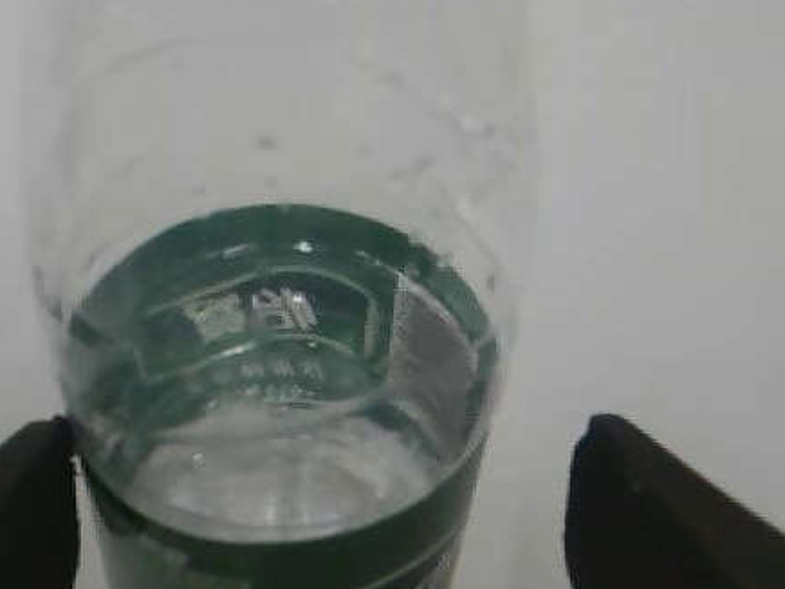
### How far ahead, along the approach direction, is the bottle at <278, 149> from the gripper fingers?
175mm

